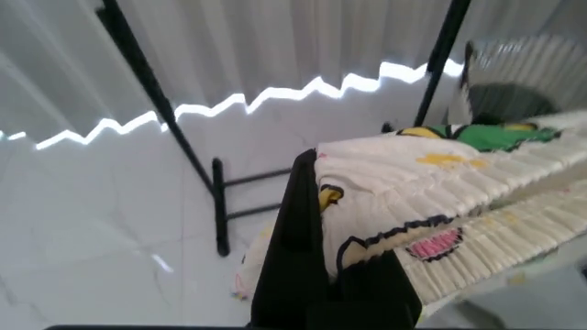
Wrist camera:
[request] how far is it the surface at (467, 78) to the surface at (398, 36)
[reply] 0.815 meters
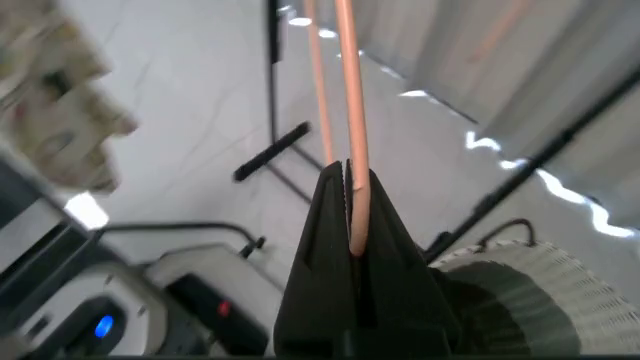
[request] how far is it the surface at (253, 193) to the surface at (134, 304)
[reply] 0.867 meters
